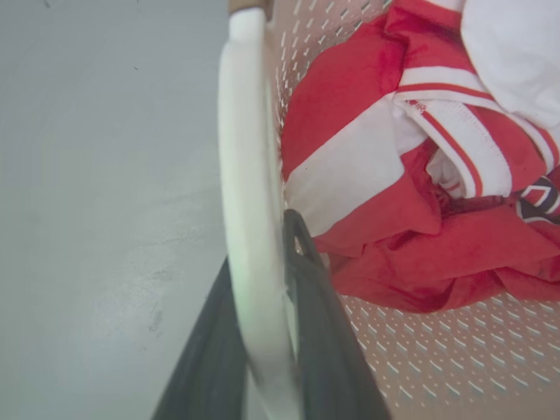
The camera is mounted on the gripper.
Give the depth of the point at (37, 210) relative to the camera.
1) 11.9 centimetres
2) 24.9 centimetres
2) 24.9 centimetres
how far apart the point at (114, 312) and the point at (192, 53)
1) 23.5 centimetres
2) 49.7 centimetres
3) 11.1 centimetres
1) 23.5 centimetres
Work out how far the point at (112, 386) is from the point at (75, 17).
1) 3.7 centimetres
2) 7.7 centimetres
3) 16.2 centimetres
4) 33.8 centimetres
4) 33.8 centimetres
How far would I have to move to get from the point at (158, 290) to the point at (134, 287) in a straight line?
1) 8.0 centimetres
2) 15.5 centimetres
3) 4.1 centimetres
4) 2.1 centimetres
4) 2.1 centimetres
From this vantage point, how far off is the point at (112, 386)?
1) 14.6 centimetres
2) 45.8 centimetres
3) 25.9 centimetres
4) 81.1 centimetres
3) 25.9 centimetres
